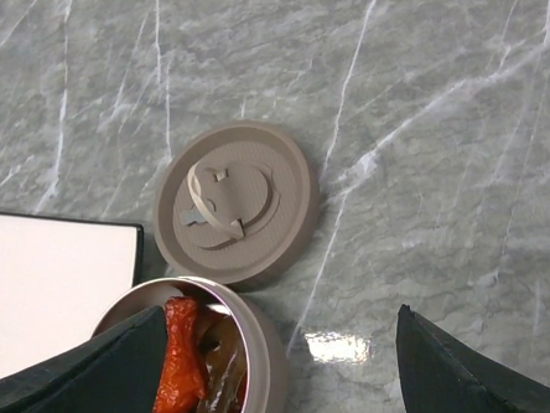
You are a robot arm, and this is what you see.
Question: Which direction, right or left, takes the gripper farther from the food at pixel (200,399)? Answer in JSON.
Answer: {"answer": "right"}

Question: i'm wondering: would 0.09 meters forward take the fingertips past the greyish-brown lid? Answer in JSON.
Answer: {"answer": false}

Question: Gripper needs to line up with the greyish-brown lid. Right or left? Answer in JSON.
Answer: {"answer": "left"}

